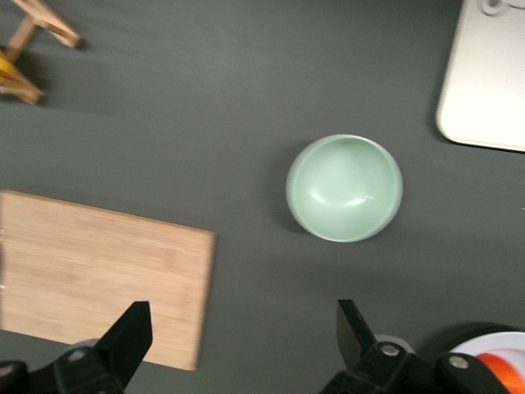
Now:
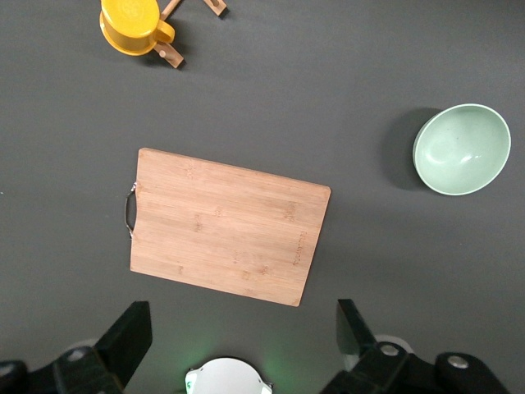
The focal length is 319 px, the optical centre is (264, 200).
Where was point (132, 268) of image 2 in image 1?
[4, 327]
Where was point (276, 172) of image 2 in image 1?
[153, 216]
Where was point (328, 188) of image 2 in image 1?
[209, 233]
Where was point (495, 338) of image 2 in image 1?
out of view
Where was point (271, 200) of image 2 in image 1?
[147, 248]
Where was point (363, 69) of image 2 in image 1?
[236, 99]
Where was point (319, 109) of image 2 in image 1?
[192, 145]
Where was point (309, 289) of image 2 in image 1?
[204, 349]
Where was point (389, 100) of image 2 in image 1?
[268, 133]
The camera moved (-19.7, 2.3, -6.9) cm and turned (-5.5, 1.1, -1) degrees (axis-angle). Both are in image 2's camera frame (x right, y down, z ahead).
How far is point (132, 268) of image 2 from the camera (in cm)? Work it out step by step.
Same point in image 1: (4, 327)
Lens distortion: small
With the camera's turn undone = (4, 327) rotated by (5.5, -1.1, 1) degrees = (0, 290)
Parallax in x = 0 − 132 = -132 px
Pixels from centre = 0 − 264 = -264 px
Depth = (focal length × move right − pixels from centre × move ahead) / parallax = (319 × (-19.7) − (-264) × (-6.9)) / (-132) = (-6284.3 − 1821.6) / (-132) = -8105.9 / (-132) = 61.4 cm
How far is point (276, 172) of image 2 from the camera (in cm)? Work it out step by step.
Same point in image 1: (153, 216)
Lens distortion: small
With the camera's turn undone = (153, 216) rotated by (5.5, -1.1, 1) degrees = (146, 183)
Parallax in x = 146 − 276 = -130 px
Pixels from centre = 146 − 264 = -118 px
Depth = (focal length × move right − pixels from centre × move ahead) / parallax = (319 × (-19.7) − (-118) × (-6.9)) / (-130) = (-6284.3 − 814.2) / (-130) = -7098.5 / (-130) = 54.6 cm
